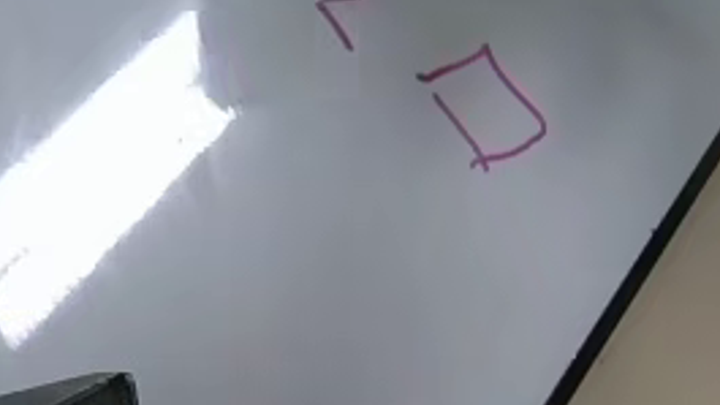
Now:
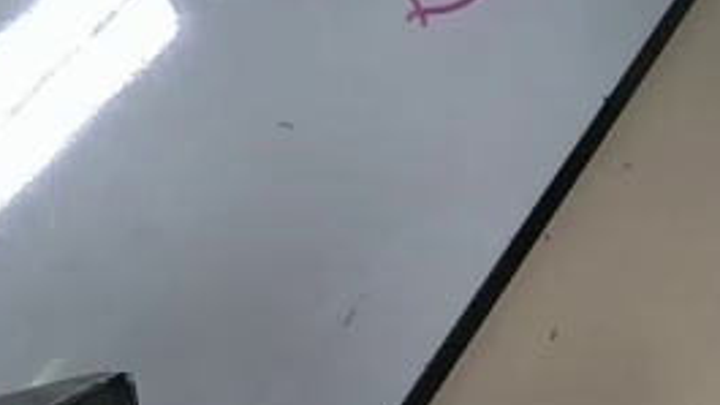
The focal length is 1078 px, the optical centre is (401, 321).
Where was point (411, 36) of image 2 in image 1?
[471, 182]
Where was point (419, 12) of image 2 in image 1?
[481, 159]
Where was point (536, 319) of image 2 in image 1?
out of view
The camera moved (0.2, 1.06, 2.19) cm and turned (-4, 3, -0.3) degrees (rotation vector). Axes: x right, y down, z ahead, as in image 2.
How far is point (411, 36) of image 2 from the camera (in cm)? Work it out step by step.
Same point in image 1: (471, 182)
Lens distortion: small
Corrected for the turn = (471, 182) rotated by (4, -3, 0.3) degrees = (416, 105)
Disparity in y = 105 - 36 = 69 px
Pixels from centre = 105 - 321 = -216 px
Depth = (focal length * move down - pixels from centre * move ahead) / disparity = (1078 * 1.06 - (-216) * 2.19) / 69 = (1142.68 - (-473.04)) / 69 = 1615.72 / 69 = 23.4 cm
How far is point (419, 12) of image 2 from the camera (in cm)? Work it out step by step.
Same point in image 1: (481, 159)
Lens distortion: small
Corrected for the turn = (481, 159) rotated by (4, -3, 0.3) degrees = (426, 82)
Disparity in y = 82 - 12 = 70 px
Pixels from centre = 82 - 321 = -239 px
Depth = (focal length * move down - pixels from centre * move ahead) / disparity = (1078 * 1.06 - (-239) * 2.19) / 70 = (1142.68 - (-523.41)) / 70 = 1666.09 / 70 = 23.8 cm
